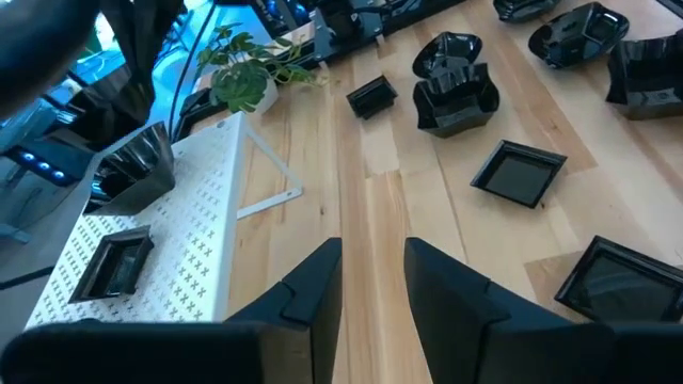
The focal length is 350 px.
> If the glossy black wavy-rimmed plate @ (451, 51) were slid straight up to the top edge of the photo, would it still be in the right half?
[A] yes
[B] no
A
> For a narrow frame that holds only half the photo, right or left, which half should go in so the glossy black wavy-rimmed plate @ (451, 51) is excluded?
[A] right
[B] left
B
